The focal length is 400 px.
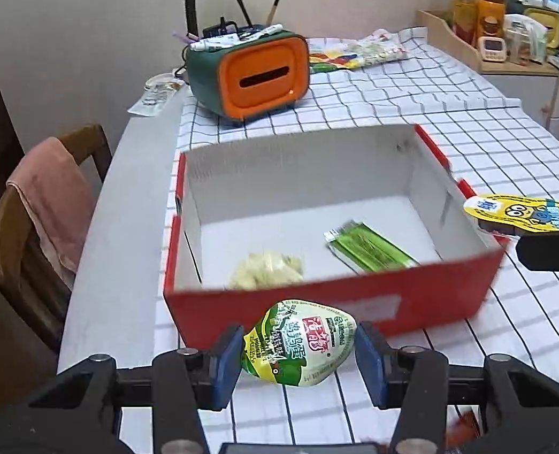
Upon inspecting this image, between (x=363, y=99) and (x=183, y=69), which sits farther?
(x=183, y=69)

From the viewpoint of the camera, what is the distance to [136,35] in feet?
3.088

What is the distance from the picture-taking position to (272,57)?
0.646 m

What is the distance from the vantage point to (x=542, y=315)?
35.0 cm

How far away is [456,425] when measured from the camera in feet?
0.891

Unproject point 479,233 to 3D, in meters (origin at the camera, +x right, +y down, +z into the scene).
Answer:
(0.181, 0.005, 0.333)

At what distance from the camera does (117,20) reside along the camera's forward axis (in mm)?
903

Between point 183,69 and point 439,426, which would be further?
point 183,69

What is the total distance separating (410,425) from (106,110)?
118.8 centimetres

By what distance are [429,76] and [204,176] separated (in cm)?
61.1

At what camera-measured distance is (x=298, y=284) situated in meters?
0.278

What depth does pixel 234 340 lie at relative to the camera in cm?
13.1

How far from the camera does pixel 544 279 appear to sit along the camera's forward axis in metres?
0.385

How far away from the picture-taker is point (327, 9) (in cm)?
98.6

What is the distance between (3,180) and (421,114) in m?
2.626

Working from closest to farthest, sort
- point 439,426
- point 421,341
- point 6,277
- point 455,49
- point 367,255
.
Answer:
point 439,426 < point 421,341 < point 367,255 < point 6,277 < point 455,49

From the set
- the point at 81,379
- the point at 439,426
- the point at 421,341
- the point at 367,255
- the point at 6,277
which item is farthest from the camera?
the point at 6,277

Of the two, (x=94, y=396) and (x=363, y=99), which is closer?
(x=94, y=396)

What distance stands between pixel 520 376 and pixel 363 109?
0.685 metres

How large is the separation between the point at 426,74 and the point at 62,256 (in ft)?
2.790

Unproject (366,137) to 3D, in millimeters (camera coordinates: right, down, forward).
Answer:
(100, -105, 452)

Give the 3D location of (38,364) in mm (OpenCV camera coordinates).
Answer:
(-898, 501, 1227)

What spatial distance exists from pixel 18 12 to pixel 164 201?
0.834 meters
